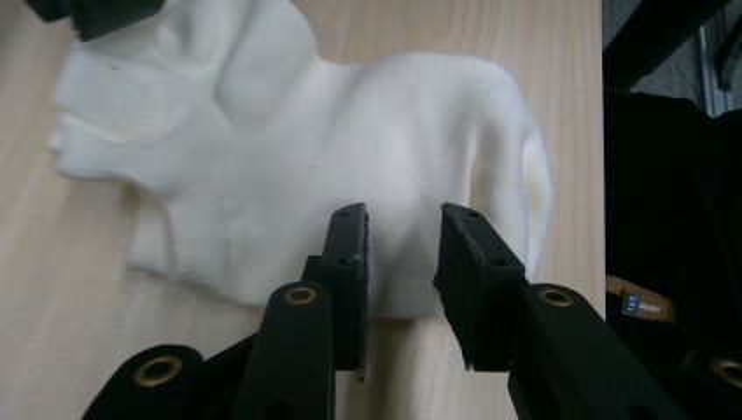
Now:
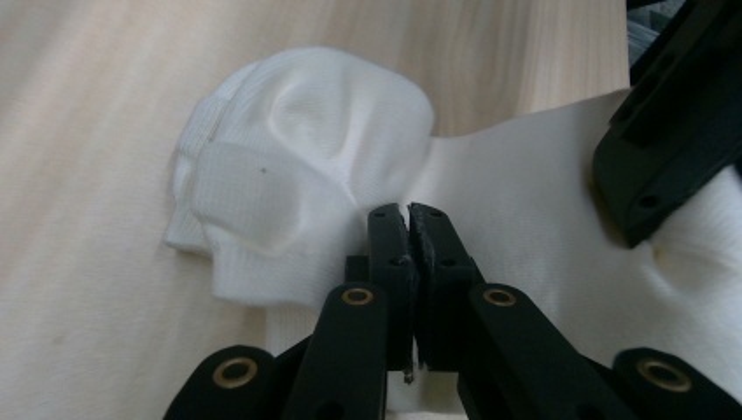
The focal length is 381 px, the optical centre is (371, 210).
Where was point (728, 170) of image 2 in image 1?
moved
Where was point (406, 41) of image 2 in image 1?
out of view
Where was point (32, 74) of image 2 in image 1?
out of view
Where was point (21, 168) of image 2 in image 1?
out of view
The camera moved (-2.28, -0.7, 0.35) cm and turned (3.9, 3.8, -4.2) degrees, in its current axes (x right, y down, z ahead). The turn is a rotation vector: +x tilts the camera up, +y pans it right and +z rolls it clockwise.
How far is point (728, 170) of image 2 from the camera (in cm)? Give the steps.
Same point in image 1: it moved, so can't triangulate
Depth by eye ≈ 7.3 cm
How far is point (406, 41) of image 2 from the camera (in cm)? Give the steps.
Same point in image 1: out of view, so can't triangulate
Depth by eye ≈ 14.8 cm
